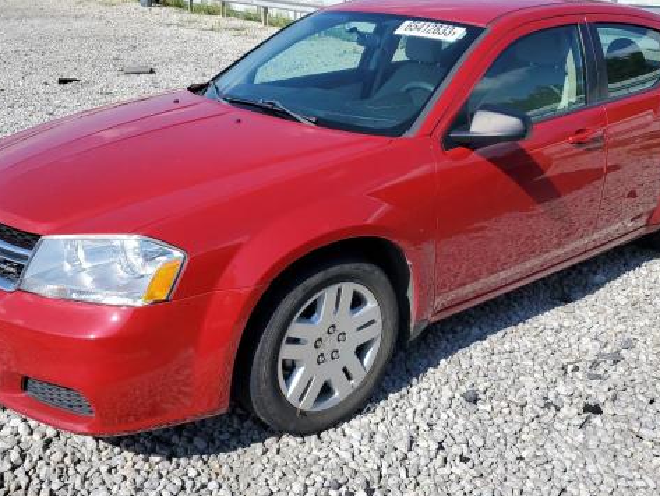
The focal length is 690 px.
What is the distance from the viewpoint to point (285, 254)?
2.48 meters

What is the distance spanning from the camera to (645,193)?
4.06m

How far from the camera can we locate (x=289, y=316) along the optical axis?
2606 millimetres

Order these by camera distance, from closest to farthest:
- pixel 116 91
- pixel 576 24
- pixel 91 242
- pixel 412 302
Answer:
pixel 91 242 → pixel 412 302 → pixel 576 24 → pixel 116 91

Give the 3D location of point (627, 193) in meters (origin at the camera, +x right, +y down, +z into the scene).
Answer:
(1.69, -0.31, 3.91)

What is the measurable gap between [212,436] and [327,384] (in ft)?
1.71

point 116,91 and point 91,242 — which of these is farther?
point 116,91

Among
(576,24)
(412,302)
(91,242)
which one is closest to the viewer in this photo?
(91,242)

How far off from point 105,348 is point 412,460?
4.27 feet

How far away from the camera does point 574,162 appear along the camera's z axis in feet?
11.4

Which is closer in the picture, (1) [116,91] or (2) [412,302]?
(2) [412,302]

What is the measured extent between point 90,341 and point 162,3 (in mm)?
28715

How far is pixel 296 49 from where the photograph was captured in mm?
3932

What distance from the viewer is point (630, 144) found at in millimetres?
3777

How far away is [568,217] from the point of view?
3.59m

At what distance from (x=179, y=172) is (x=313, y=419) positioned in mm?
1134

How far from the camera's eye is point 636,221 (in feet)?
13.7

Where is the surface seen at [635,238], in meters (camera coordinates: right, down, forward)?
(1.92, -0.06, 4.34)

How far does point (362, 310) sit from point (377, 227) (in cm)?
37

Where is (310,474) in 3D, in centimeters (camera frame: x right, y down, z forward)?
(-8, 88, 274)

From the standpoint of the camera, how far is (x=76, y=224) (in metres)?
2.40

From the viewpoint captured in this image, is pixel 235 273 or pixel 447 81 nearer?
pixel 235 273

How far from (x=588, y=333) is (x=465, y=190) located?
1314mm
